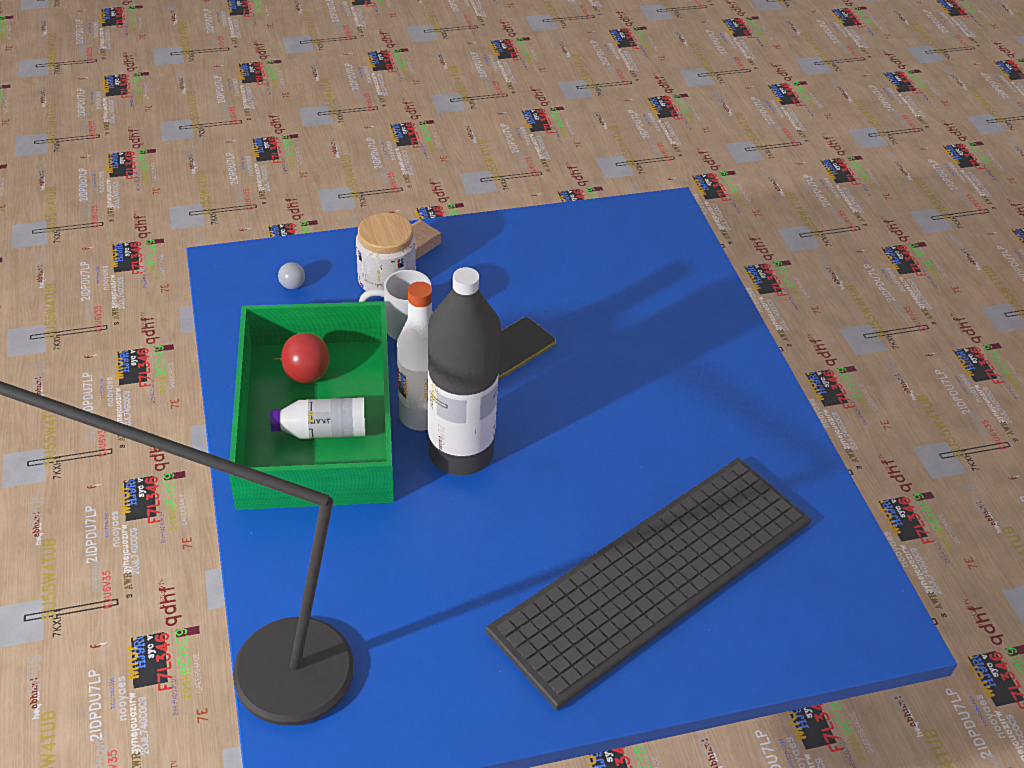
The distance from the camera to the bottle near column 321, row 418 is one hundred sixty centimetres.
Between the spot at pixel column 560, row 657 and the spot at pixel column 498, row 235, the object deeper in the scene is the spot at pixel column 498, row 235.
The Euclidean distance from the spot at pixel column 390, row 352 to the spot at pixel column 319, row 704 measures fifty-seven centimetres.
As the crow flies, the jar near column 384, row 249 to the bottle near column 321, row 418 is thirty centimetres.
The z-distance from the camera to the spot at pixel column 674, row 543 is one hundred fifty-two centimetres.
